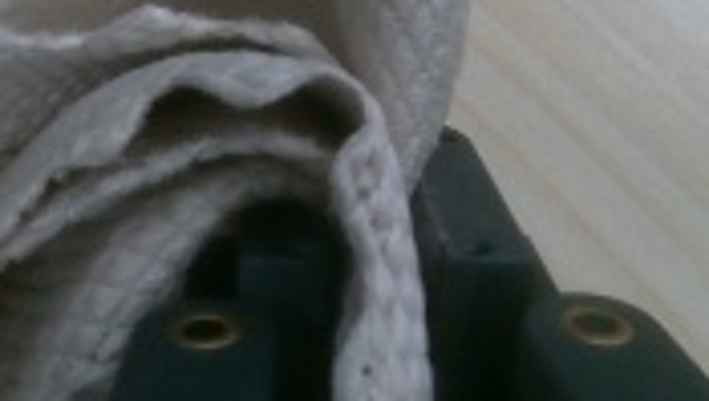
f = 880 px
Input: Report the depth value at the spot at <216, 204>. I need it in cm. Tell me briefly.
Output: Depth: 8.5 centimetres.
Input: Is the crumpled paper towel at <184, 147> less than 5 centimetres away from where the picture was taken?
Output: No
Input: How much distance separates the camera from the spot at <70, 22> (cm)? Answer in a sentence.
Output: It's 8.9 centimetres away.
Input: At what distance from the camera does the spot at <204, 330> appear (cm)? Tell me briefly.
Output: Approximately 7.3 centimetres.
Input: is the camera less than 40 centimetres away from the spot at <650, 26>
Output: Yes
